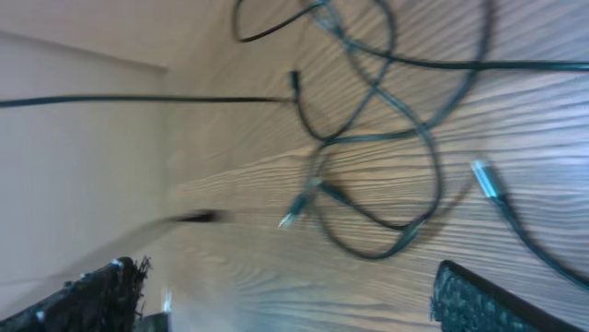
Question: How far should the end effector advance along its axis to be level with the small plug at (299, 202)? A rough figure will do.
Answer: 25cm in the pointing direction.

